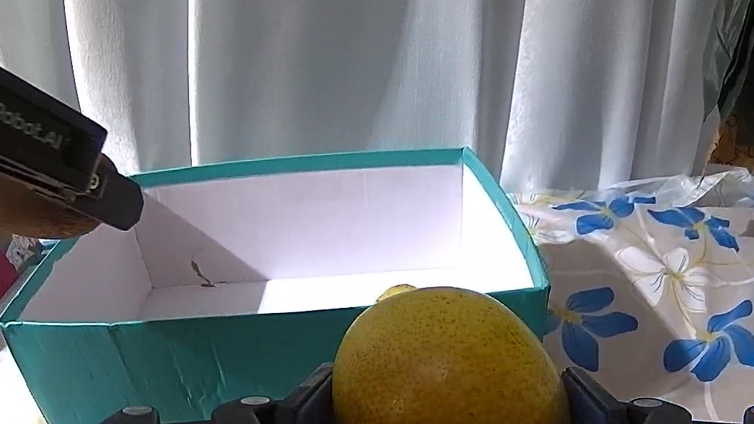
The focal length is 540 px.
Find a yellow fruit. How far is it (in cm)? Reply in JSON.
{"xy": [452, 402], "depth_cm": 10.3}
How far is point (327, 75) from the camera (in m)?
0.522
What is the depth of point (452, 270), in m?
0.460
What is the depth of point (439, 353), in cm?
10.8
